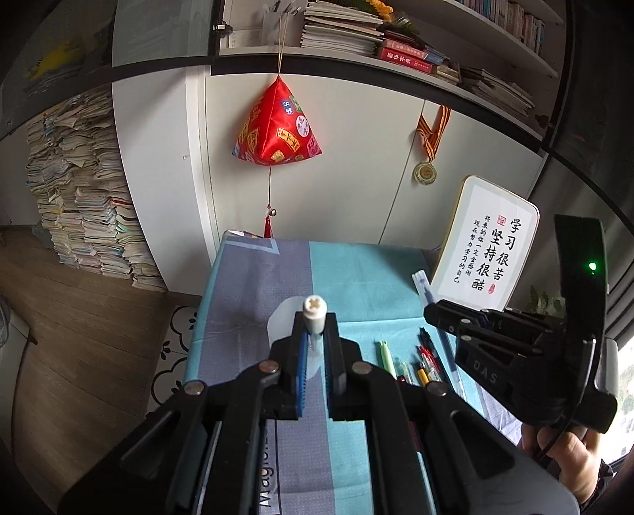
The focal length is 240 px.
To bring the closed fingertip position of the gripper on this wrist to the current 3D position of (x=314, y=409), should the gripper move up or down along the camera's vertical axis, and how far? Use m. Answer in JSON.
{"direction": "down", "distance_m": 0.158}

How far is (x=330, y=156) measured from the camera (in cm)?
57.2

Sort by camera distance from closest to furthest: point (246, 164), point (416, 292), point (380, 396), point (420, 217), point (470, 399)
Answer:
point (380, 396) < point (470, 399) < point (416, 292) < point (246, 164) < point (420, 217)

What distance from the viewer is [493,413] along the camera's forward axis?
0.852ft

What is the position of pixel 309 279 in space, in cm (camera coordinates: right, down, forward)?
(-1.6, 3.6, 42.5)

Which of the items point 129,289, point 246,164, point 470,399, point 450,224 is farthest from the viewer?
point 129,289

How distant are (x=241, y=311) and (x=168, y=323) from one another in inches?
27.83

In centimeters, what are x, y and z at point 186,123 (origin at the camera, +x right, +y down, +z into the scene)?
(-29.9, -30.5, 42.7)

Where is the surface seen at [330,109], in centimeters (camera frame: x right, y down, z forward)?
(2.7, -34.3, 48.5)

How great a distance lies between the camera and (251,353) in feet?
1.022

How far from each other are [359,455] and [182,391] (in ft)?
0.908

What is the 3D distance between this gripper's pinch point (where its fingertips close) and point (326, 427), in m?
0.215

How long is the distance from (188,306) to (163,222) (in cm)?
42.7

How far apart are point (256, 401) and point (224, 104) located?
60.2 centimetres

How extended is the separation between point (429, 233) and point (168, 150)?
811 mm

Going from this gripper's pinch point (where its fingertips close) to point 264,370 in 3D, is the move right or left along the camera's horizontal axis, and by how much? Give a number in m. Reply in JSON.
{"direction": "left", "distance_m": 0.018}

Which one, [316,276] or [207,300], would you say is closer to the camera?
[207,300]

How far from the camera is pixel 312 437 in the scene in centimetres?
24.0

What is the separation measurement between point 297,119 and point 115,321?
1074 mm

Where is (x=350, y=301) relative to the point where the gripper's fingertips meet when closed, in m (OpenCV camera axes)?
(0.053, 0.037, 0.270)

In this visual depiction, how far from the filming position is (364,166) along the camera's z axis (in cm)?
59.5

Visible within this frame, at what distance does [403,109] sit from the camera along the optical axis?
1.577 ft

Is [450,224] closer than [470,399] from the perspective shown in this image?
No

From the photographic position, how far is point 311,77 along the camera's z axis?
42.9 cm

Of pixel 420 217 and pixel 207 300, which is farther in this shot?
pixel 420 217

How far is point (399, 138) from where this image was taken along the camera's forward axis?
0.535 m

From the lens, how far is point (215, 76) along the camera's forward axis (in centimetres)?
40.5
